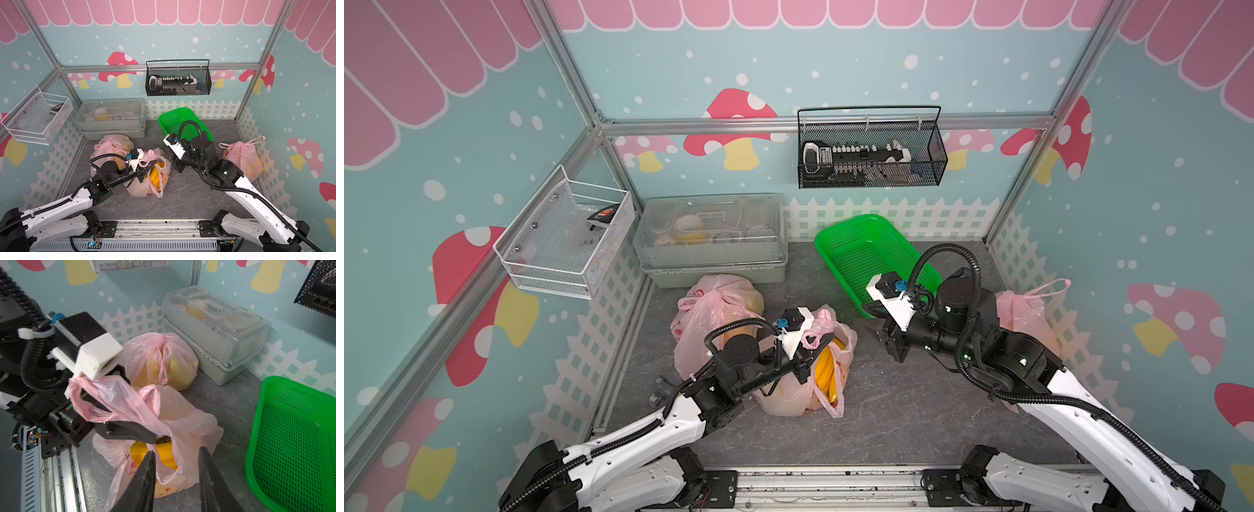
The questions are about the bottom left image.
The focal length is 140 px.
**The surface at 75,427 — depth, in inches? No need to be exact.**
6 in

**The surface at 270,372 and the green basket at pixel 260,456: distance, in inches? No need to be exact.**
14 in

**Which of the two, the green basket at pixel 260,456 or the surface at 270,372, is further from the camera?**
the surface at 270,372

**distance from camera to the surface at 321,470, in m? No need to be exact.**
0.39 m

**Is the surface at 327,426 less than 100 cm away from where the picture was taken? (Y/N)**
Y

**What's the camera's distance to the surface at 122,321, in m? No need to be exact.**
0.69 m

